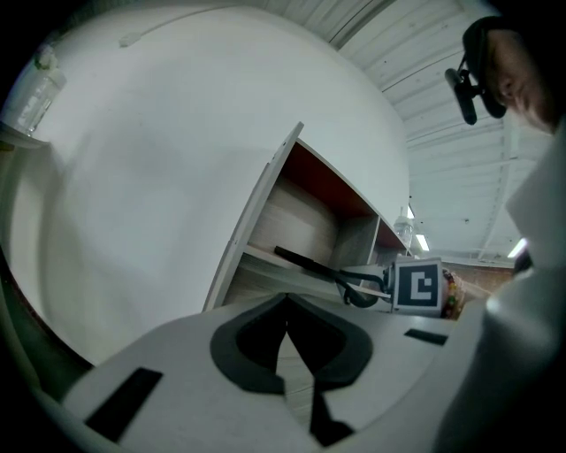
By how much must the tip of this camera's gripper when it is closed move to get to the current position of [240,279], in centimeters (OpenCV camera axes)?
(-11.3, 7.4, 19.6)

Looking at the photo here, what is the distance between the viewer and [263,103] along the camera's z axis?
33.2 centimetres

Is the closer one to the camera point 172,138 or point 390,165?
point 172,138

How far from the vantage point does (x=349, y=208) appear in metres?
0.370

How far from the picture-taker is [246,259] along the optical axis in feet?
1.013

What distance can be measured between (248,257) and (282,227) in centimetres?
11.6

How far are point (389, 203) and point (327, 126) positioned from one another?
52.4 centimetres

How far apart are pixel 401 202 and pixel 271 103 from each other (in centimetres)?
93.5

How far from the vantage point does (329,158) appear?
432 mm

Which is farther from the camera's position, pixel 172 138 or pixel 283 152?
pixel 172 138

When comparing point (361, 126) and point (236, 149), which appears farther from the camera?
point (361, 126)

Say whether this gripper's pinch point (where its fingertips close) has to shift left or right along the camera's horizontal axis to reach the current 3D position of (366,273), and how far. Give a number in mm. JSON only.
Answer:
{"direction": "right", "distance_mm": 135}

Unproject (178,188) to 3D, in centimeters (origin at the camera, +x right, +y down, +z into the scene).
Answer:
(-24.1, -9.0, 25.2)

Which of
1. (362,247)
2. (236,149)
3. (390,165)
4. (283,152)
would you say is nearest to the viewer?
(283,152)

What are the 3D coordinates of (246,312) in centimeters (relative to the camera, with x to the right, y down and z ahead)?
(-2.3, 5.3, 7.3)

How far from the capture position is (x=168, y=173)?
240 millimetres

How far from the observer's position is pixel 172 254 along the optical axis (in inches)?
9.72

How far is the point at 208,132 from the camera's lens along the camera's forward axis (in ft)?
0.897

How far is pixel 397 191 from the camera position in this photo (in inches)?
26.87

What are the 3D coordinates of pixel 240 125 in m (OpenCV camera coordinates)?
(-0.120, -0.281, 0.306)

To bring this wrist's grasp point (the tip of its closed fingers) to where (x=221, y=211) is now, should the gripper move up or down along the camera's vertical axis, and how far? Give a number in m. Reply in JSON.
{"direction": "up", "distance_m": 0.091}

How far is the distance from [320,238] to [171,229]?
40.3 cm

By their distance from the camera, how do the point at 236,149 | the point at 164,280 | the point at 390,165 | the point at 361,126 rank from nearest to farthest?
1. the point at 164,280
2. the point at 236,149
3. the point at 361,126
4. the point at 390,165

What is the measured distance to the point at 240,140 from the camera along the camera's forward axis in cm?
30.9

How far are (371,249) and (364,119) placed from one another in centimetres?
74.0

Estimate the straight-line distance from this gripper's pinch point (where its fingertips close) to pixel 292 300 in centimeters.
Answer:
1.6

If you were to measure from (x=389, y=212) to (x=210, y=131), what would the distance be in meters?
0.857
